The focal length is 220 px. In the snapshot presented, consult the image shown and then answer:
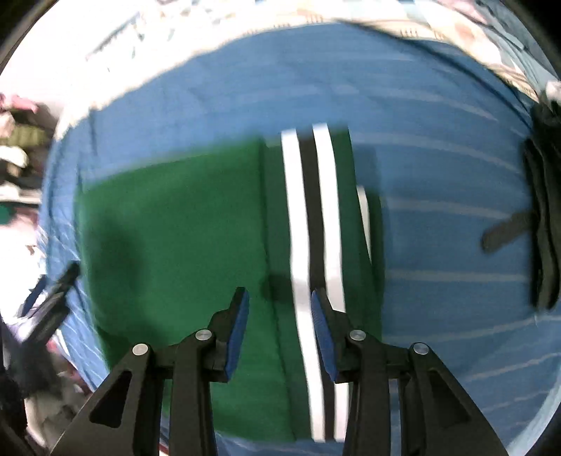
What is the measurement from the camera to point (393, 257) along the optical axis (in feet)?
0.746

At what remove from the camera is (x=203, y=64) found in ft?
1.009

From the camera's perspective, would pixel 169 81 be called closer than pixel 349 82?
No

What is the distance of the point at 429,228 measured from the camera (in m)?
0.216

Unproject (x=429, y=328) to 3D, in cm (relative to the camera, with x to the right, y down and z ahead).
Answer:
(19.4, 11.3, 20.8)

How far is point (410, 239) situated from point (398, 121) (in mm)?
154

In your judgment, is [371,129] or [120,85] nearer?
[371,129]

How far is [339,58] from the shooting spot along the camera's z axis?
0.784 ft

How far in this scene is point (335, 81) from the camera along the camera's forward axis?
0.244m

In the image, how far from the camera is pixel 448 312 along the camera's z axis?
20.2cm

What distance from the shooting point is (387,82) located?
8.76 inches

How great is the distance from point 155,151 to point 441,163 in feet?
1.484

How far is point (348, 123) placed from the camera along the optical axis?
24.1 cm

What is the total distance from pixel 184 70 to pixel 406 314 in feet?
1.871

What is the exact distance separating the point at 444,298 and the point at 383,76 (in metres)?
0.317

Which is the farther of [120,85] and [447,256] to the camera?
[120,85]

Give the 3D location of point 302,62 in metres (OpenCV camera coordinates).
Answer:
(0.041, -0.272, 0.255)
